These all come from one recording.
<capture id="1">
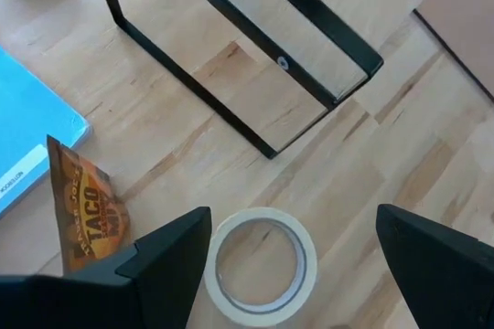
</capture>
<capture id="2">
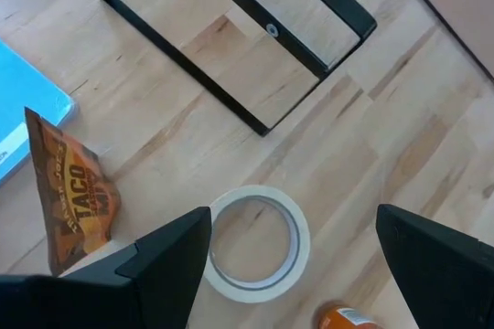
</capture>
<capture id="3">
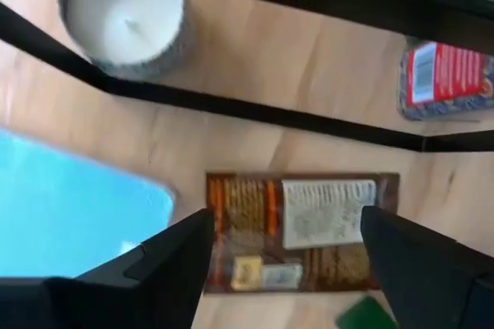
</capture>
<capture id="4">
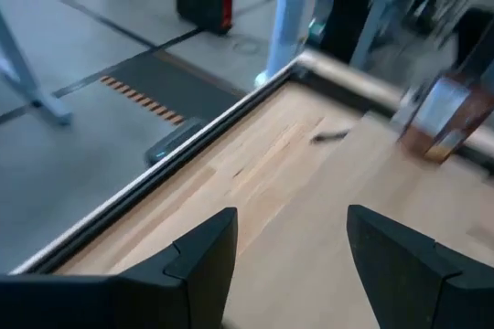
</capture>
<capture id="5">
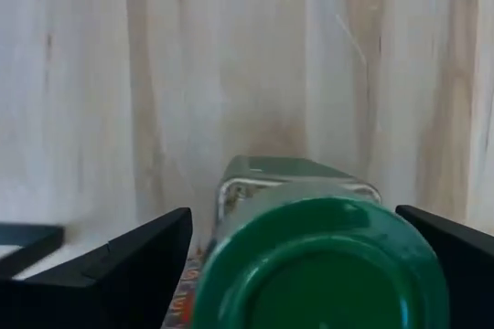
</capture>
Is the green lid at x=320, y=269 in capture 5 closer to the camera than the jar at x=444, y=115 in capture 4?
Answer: Yes
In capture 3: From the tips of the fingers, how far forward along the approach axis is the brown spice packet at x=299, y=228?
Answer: Approx. 5.6 centimetres
